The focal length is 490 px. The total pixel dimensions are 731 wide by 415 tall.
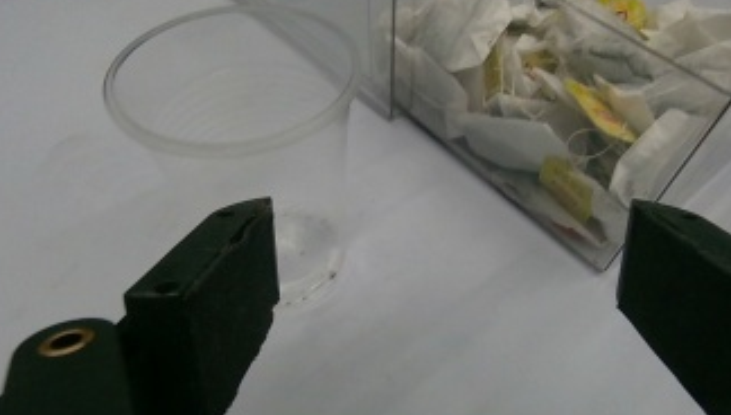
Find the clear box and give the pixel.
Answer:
(601, 75)

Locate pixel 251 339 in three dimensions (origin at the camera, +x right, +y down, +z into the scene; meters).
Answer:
(-0.020, 0.024, 0.090)

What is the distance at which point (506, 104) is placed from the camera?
0.20 metres

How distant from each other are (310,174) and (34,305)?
13.7cm

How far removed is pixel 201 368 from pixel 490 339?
0.14 metres

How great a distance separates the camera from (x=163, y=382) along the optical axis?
0.07 meters

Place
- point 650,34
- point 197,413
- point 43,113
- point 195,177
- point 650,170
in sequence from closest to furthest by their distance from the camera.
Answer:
1. point 197,413
2. point 195,177
3. point 650,170
4. point 650,34
5. point 43,113

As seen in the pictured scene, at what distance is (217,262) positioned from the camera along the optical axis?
77 mm

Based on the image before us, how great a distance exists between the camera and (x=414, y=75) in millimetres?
244

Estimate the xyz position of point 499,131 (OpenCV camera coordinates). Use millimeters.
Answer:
(59, -33, 210)

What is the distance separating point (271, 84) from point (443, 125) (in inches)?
3.81

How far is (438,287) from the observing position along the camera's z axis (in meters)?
0.20

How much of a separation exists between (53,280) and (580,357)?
0.21 metres

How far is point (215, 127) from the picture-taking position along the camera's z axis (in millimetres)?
177

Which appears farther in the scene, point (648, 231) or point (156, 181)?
point (156, 181)

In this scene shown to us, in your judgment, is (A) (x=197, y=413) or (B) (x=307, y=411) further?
(B) (x=307, y=411)

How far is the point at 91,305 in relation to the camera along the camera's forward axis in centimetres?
20.1

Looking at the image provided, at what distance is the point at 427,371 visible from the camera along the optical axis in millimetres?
179

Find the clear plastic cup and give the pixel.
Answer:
(244, 127)
